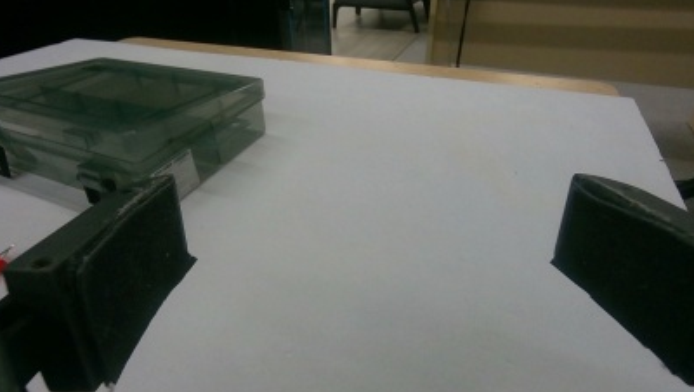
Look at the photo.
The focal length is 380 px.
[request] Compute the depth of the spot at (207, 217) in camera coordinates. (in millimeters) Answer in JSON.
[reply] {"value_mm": 245}
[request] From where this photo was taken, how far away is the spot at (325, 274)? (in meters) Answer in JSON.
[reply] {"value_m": 0.204}
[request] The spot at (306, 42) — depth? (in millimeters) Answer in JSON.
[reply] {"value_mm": 1963}
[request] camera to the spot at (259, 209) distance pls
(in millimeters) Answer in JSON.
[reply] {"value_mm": 251}
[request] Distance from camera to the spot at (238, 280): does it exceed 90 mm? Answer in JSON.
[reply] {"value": true}
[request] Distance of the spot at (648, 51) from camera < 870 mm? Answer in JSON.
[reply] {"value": false}
